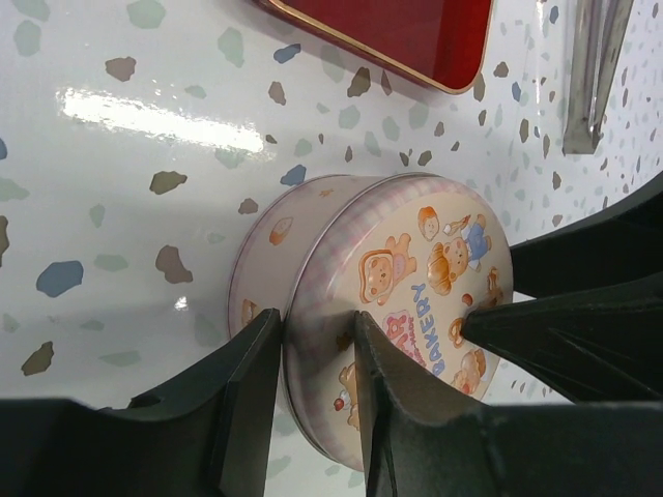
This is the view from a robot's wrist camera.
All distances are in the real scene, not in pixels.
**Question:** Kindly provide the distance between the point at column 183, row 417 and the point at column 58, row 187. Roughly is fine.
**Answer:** 13 cm.

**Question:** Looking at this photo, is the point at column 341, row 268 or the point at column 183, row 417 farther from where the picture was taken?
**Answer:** The point at column 341, row 268.

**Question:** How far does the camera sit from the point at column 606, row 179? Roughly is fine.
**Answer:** 45 cm.

